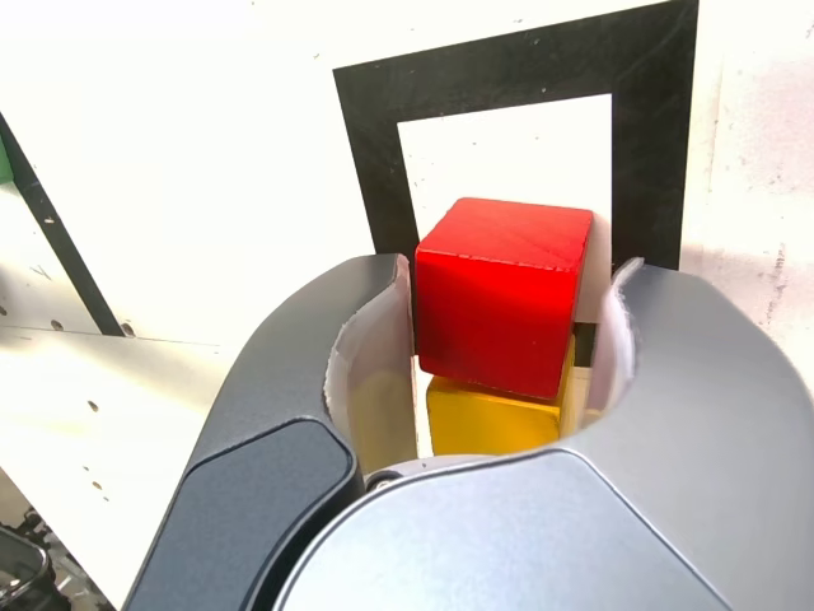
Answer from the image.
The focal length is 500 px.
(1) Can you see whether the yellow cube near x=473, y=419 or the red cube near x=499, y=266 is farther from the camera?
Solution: The yellow cube
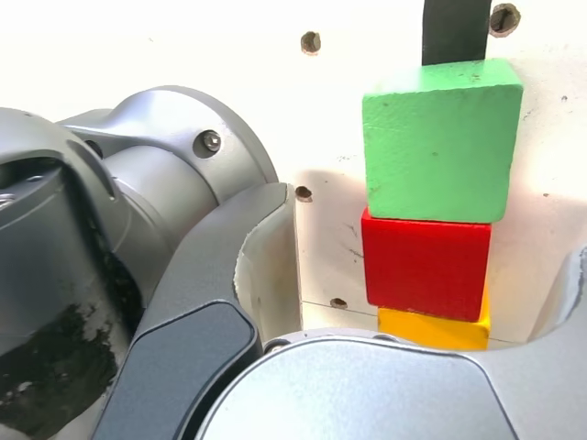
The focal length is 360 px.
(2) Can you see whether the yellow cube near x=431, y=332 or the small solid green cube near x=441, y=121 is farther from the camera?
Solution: The yellow cube
